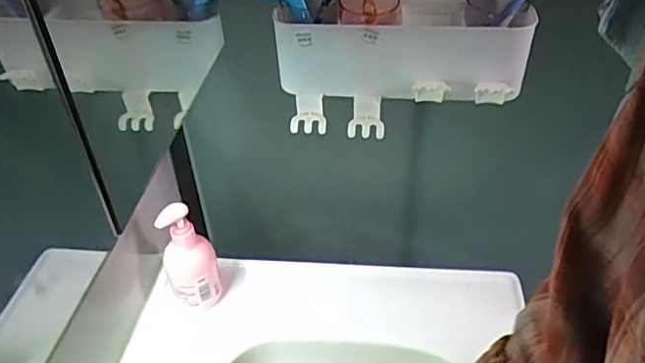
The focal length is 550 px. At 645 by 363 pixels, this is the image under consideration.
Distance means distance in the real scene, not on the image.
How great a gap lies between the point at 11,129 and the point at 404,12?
0.61 m

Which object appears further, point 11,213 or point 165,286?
point 11,213

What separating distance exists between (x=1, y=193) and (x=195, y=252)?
1.535ft

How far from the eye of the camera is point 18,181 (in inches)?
36.31

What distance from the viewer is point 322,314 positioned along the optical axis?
2.496ft

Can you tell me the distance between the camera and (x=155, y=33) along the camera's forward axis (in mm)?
582

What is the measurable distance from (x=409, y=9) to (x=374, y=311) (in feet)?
1.32

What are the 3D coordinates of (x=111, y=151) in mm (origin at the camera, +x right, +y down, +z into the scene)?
(-247, -35, 654)

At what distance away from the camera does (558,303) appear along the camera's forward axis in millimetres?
368

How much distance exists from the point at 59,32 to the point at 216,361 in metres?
0.44

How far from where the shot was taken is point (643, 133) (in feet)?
0.99

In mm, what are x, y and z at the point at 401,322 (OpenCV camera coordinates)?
(108, 193, 758)

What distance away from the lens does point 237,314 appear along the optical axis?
74.4cm

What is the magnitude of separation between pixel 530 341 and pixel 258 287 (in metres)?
0.42

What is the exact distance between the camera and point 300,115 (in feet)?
2.00

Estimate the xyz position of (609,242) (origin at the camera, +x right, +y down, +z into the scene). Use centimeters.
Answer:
(18.2, 3.9, 34.7)

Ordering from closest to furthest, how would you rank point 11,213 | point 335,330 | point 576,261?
point 576,261
point 335,330
point 11,213

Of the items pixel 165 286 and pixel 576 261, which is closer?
pixel 576 261

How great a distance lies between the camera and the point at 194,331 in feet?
2.40

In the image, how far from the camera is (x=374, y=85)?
578mm

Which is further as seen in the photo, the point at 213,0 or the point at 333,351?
the point at 333,351

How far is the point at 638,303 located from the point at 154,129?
0.51 m

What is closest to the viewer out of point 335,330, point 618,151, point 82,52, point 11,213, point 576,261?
point 618,151
